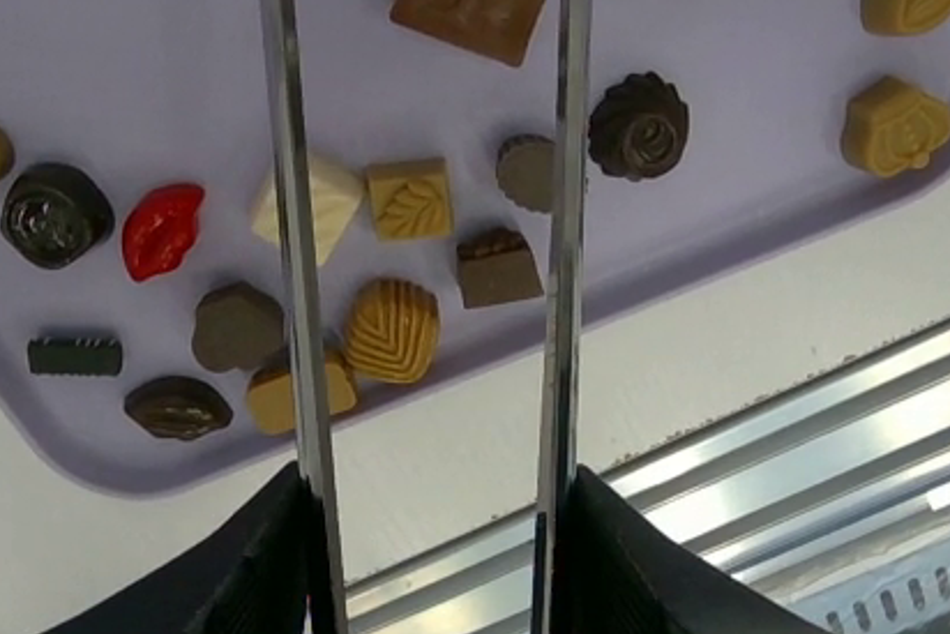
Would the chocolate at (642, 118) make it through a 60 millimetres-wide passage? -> yes
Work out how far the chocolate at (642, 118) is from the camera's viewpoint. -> 24.2 centimetres
